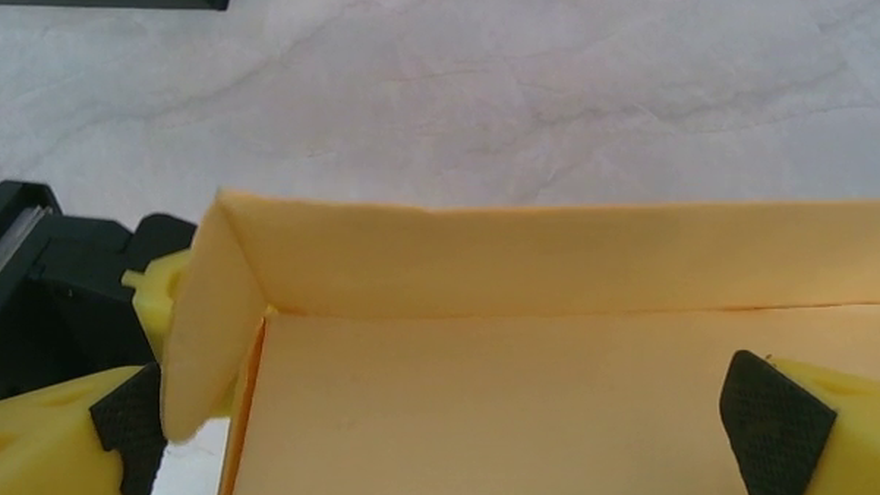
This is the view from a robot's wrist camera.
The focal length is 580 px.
Prompt: Along the gripper's pointing direction, how far is the fingertip plane from the paper box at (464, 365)? [millimetres]
Response: approximately 12 mm

Prompt: From the jaws, how far left or right is the paper box? [millimetres]
Response: right: 4 mm

